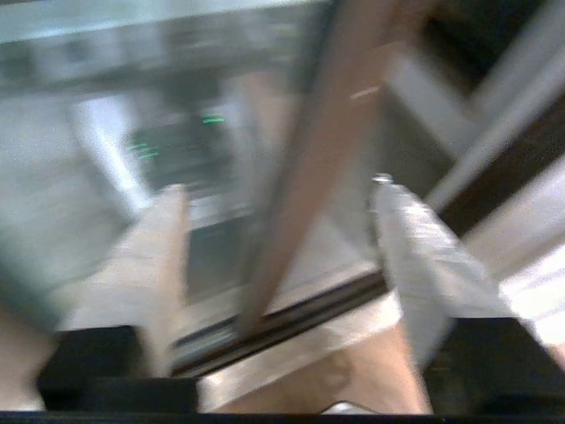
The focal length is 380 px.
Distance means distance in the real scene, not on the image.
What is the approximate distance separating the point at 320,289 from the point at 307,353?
8.53 inches

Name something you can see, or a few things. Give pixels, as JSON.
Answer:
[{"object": "blurred brown stile", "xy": [317, 176]}]

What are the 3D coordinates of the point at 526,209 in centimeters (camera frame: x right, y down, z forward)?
(53.6, -0.6, 89.0)

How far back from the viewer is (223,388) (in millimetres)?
1067

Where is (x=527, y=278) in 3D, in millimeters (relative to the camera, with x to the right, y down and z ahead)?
(562, 154, 927)

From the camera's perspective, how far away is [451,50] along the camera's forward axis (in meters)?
1.38

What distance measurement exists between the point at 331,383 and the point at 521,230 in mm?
641

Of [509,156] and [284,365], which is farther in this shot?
[284,365]

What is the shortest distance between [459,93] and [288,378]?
3.704 feet

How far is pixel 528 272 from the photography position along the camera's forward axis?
92.6 centimetres

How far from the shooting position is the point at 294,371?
3.669ft

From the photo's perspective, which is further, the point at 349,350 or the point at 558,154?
the point at 349,350

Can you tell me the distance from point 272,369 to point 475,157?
771mm

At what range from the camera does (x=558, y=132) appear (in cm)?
75.1

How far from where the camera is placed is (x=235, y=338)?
1.13 m

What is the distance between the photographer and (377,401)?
112.0 cm

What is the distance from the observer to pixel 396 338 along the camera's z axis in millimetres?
1220
